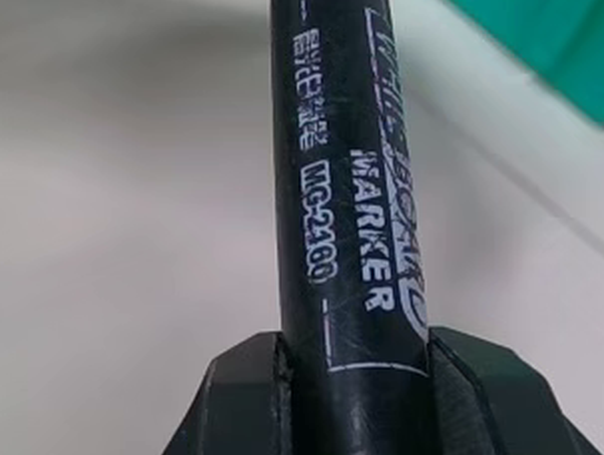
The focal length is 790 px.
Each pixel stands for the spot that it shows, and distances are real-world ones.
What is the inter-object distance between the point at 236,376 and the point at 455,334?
29 millimetres

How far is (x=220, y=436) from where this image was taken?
70 millimetres

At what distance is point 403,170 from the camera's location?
0.10 m

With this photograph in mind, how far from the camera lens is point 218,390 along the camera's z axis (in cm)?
7.7

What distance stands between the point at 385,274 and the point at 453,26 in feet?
0.91

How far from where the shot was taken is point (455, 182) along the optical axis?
0.27 metres

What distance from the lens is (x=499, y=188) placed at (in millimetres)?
277

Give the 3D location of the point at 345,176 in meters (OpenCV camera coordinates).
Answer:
(0.005, -0.006, 0.101)

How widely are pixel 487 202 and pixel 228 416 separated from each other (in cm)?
21.0

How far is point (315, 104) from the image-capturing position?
0.353ft

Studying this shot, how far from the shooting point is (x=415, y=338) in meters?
0.09

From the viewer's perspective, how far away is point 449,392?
84mm

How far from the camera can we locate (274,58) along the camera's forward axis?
11.9 cm

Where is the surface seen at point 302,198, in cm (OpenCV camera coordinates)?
(0.0, -0.3, 10.1)

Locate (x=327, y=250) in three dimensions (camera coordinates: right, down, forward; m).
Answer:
(0.003, 0.003, 0.096)

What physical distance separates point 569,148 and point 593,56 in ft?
0.13
